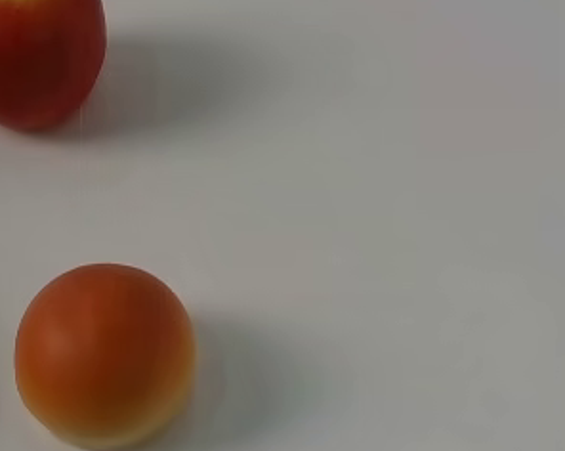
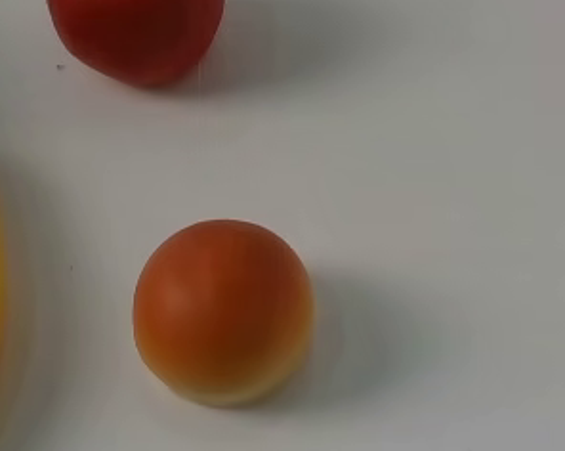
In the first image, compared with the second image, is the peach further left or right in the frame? Left.
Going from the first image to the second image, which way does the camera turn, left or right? Left.
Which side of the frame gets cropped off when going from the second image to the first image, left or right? Left.
